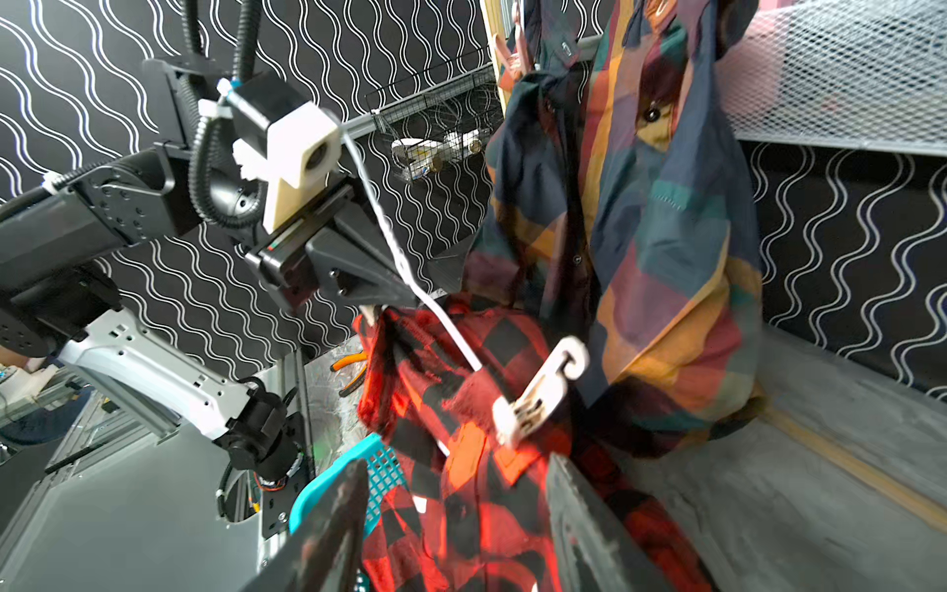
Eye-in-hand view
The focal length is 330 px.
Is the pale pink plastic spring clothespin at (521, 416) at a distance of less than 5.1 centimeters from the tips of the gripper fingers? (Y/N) N
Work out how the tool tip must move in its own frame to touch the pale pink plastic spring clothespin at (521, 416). 3.3 centimeters to the right / 5.6 centimeters down / 7.8 centimeters forward
